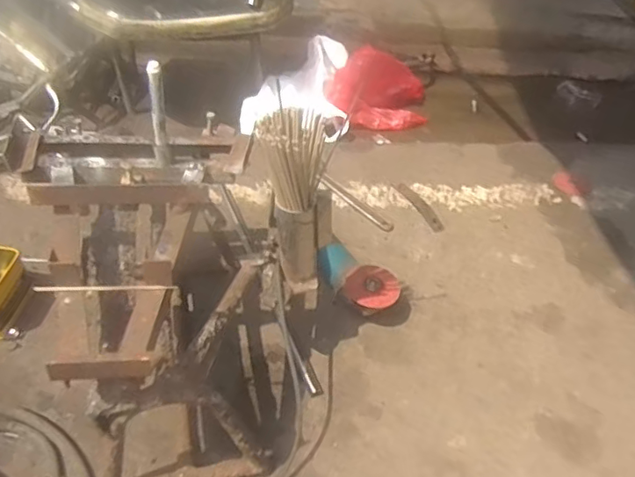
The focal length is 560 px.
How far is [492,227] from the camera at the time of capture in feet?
3.798

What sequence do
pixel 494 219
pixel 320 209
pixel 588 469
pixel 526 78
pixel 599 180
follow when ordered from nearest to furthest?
pixel 320 209 < pixel 588 469 < pixel 494 219 < pixel 599 180 < pixel 526 78

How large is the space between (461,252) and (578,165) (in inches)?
18.45

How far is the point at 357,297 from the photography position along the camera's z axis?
2.998ft

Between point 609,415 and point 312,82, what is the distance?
0.970m

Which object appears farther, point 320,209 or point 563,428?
point 563,428

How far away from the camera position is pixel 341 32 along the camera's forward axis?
150.1 cm

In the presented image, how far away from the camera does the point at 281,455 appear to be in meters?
0.792

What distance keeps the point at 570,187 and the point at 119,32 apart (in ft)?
3.372

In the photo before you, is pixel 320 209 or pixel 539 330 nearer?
pixel 320 209

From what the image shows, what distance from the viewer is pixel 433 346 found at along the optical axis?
94.3 cm

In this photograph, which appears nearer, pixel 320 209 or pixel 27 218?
pixel 320 209

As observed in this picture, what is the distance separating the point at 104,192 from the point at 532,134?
1.179m

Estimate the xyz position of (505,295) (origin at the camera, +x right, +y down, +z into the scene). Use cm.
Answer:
(34.7, 10.6, 104.2)

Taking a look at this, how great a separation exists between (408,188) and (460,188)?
4.71 inches

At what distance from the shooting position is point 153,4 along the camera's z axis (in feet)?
3.929

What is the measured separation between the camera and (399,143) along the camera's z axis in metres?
1.399

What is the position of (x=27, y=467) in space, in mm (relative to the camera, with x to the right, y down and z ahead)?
(-393, 311, 741)

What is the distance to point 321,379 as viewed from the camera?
0.886 meters

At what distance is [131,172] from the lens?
689mm

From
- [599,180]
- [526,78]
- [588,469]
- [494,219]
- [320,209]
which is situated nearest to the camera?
[320,209]

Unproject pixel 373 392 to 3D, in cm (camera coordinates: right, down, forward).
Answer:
(8.8, 24.2, 87.8)

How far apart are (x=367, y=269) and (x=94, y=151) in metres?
0.459
